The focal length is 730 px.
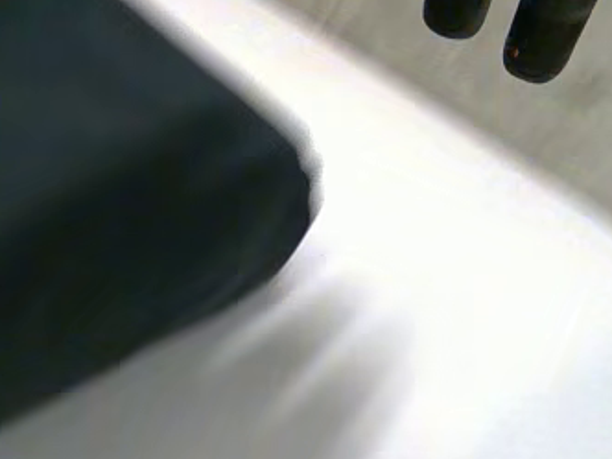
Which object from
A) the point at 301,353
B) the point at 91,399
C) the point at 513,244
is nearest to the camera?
the point at 91,399

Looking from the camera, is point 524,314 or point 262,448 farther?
point 524,314

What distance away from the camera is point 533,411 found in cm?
29.5

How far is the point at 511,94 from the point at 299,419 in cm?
42.0

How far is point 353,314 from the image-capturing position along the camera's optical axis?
0.29 metres

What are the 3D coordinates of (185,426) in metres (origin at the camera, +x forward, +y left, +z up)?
(0.202, 0.034, -0.056)

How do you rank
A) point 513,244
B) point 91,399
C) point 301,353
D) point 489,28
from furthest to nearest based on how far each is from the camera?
point 489,28
point 513,244
point 301,353
point 91,399

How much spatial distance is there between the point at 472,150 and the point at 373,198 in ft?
0.62

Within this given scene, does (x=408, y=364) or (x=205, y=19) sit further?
(x=205, y=19)

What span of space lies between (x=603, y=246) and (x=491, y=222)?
0.379 ft

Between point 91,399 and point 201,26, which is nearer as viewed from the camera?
point 91,399

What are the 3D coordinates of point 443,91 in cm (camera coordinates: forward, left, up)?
(60.2, -10.9, 11.2)

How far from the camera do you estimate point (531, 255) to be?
0.43 m

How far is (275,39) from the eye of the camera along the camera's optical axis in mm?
546

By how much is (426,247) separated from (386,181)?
60 millimetres

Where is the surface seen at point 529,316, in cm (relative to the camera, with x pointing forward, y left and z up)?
(36.2, -10.7, -4.2)

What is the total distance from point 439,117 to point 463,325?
0.29 meters

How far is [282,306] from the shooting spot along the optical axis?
0.882 ft

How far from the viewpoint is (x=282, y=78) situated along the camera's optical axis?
0.48 m

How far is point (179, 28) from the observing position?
460 millimetres

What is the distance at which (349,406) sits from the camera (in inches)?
9.57

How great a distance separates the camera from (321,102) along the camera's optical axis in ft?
1.55

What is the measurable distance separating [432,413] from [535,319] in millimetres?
122
